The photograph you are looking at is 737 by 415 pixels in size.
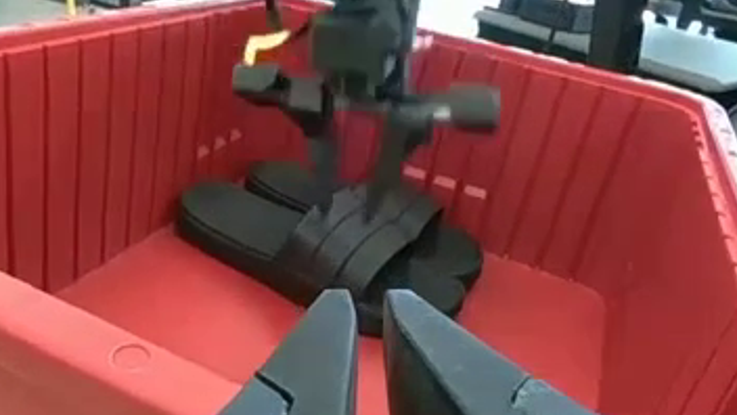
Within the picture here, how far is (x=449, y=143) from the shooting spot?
25.98 inches

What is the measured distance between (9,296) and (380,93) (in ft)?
1.037

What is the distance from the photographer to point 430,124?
17.76 inches

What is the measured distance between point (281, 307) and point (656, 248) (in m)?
0.278

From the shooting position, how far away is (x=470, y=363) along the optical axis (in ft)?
0.259

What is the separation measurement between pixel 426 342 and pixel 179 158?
19.81 inches

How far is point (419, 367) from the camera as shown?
0.270 ft

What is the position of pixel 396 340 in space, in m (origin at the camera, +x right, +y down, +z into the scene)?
(0.004, 0.018, 0.093)

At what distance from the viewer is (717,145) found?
46.9 centimetres

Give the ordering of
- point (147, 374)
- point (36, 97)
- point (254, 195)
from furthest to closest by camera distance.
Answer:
point (254, 195) > point (36, 97) > point (147, 374)

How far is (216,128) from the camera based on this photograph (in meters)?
0.601

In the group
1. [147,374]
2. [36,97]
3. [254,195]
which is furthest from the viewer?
[254,195]

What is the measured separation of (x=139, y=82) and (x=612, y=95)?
0.396 m

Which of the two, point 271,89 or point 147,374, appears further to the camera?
point 271,89

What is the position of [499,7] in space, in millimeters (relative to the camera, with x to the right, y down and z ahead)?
(243, -378, 1299)

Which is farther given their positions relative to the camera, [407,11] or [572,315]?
[572,315]

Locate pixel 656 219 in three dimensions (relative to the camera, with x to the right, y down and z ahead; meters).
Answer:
(0.223, 0.009, 0.551)

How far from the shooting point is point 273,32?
1.986 feet

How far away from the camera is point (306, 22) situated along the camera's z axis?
601 millimetres

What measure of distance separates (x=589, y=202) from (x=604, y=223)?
0.023 metres

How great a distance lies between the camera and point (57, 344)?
6.14 inches

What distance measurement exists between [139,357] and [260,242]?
38.0cm
